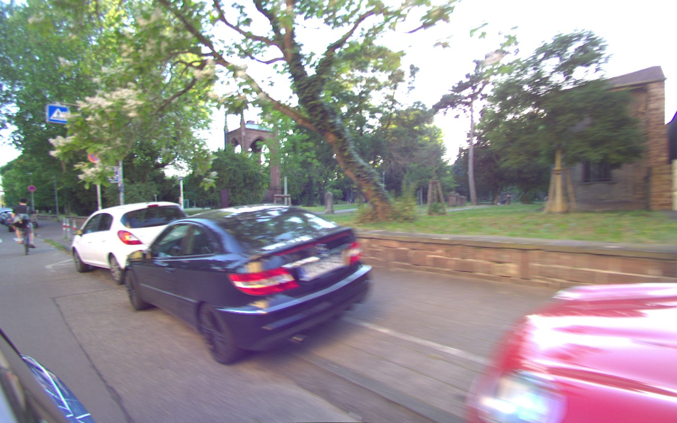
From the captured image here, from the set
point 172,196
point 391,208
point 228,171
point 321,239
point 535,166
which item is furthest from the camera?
point 535,166

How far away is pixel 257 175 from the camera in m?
33.6

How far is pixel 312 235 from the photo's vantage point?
3599mm

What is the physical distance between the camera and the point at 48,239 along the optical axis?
61.5 feet

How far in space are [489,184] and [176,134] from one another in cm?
3988

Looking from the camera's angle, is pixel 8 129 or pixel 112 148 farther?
pixel 8 129

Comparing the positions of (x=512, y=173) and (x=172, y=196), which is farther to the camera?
(x=512, y=173)

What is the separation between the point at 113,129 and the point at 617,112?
15855 millimetres

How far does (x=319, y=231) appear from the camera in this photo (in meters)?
3.52

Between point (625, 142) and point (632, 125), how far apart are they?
54cm

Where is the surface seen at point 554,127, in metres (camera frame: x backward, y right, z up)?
(-13.18, 8.28, 3.01)

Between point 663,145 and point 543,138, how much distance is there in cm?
622

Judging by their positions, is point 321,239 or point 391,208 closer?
point 321,239

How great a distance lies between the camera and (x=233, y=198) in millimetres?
33095

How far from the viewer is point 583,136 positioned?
45.6ft

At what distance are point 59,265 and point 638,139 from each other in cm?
1774

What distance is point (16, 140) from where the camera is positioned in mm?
27853

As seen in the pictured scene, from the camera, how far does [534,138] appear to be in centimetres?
1303

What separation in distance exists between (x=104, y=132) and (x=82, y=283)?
4.09 meters

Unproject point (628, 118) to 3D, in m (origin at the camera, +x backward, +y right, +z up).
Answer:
(-12.73, 10.66, 3.23)

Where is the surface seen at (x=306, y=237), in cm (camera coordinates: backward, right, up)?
(-344, -26, -26)

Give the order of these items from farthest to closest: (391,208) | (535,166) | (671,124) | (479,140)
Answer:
(479,140), (535,166), (671,124), (391,208)

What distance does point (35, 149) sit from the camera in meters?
26.8
